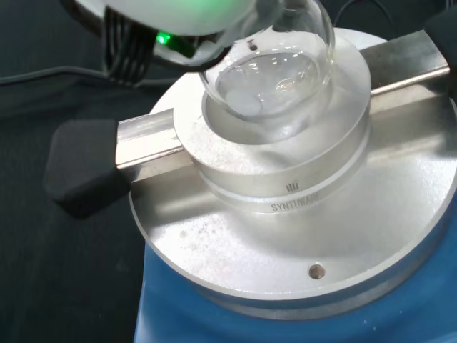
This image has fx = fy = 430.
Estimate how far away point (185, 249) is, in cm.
17.1
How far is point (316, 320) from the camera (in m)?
0.172
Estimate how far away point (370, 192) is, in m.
0.165
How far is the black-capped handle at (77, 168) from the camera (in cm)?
17.6
